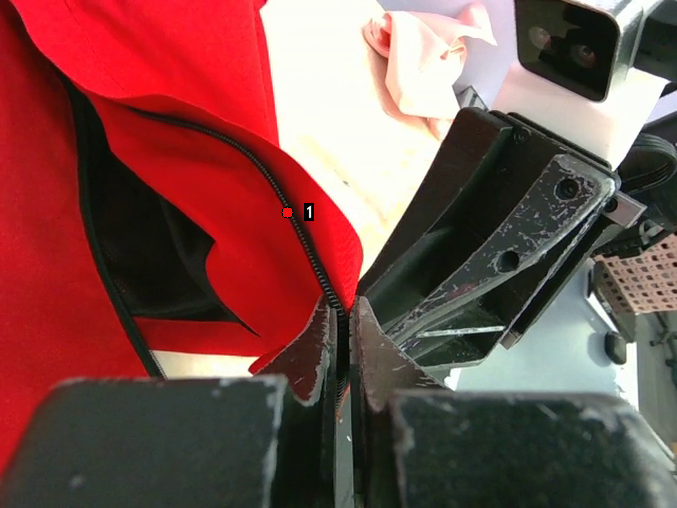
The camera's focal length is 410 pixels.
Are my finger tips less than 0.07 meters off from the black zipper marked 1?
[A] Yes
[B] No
[A]
